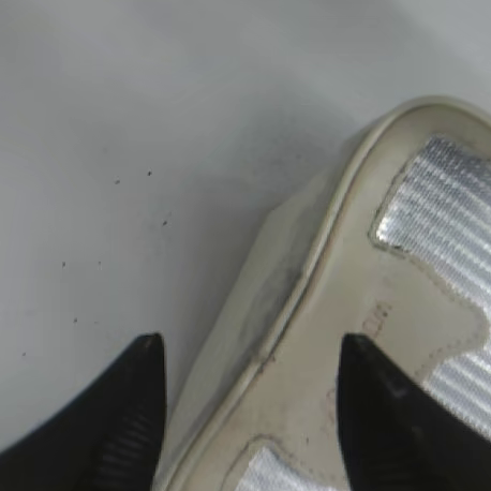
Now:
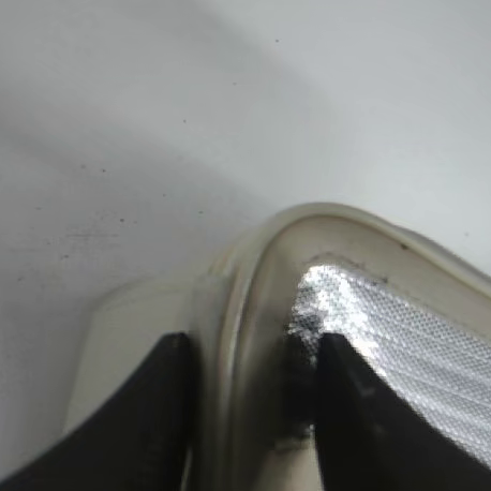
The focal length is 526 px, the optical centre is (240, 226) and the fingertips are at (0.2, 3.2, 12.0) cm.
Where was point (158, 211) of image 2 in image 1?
[320, 149]
